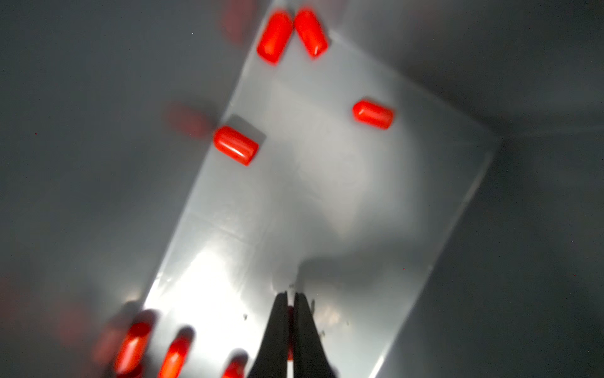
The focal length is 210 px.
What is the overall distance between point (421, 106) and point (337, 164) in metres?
0.05

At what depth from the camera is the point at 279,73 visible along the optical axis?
0.10m

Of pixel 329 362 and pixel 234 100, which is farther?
pixel 234 100

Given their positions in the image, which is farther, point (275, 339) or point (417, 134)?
point (417, 134)

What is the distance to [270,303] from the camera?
107mm

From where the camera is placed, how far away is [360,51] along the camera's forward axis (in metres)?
0.10

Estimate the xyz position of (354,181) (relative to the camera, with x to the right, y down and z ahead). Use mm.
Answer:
(30, -2, 105)

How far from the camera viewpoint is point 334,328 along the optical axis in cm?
11.0

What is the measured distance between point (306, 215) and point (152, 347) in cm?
10.0

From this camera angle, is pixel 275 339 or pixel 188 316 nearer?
pixel 275 339

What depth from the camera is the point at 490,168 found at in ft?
0.35

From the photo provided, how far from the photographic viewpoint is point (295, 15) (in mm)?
95

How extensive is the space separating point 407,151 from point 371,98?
0.099 feet

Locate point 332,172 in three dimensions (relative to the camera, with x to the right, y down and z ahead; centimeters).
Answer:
(1.9, -0.6, 10.4)

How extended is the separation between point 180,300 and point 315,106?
0.11 metres

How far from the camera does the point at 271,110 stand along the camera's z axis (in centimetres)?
9.9

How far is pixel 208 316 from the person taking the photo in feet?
0.35
